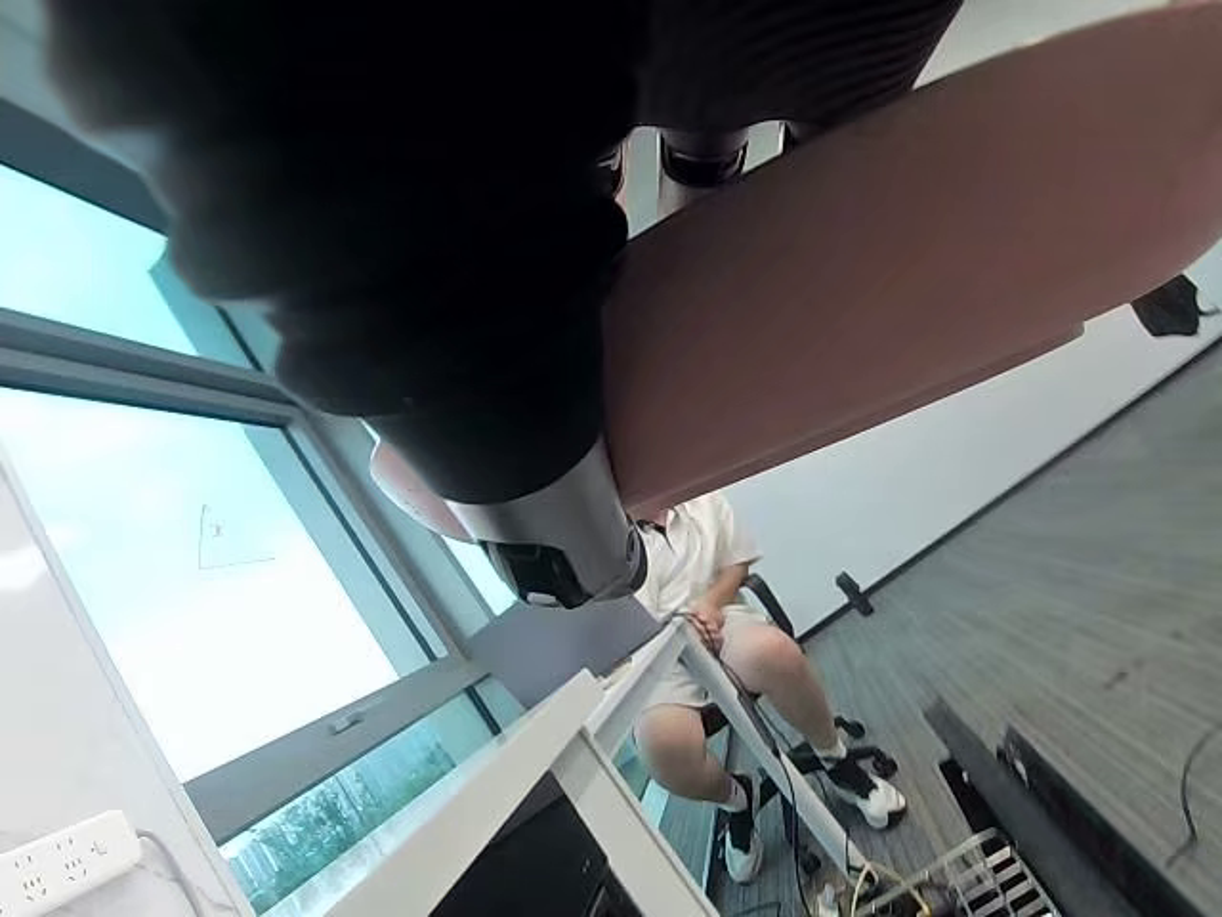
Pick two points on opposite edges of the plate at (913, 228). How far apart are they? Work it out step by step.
True size ≈ 4.3 cm
Edges: (865, 119), (980, 381)
Size in pixels = √((980 - 865)² + (381 - 119)²) = 286 px
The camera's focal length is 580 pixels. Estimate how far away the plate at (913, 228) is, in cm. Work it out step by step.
Depth = focal length × true size / size in pixels = 580 × 4.3 / 286 = 8.7 cm
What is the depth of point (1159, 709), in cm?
111.4
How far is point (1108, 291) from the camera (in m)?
0.086
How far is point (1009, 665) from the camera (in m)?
1.517
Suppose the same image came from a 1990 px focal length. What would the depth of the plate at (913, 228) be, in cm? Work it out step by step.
Depth = focal length × true size / size in pixels = 1990 × 4.3 / 286 = 29.9 cm
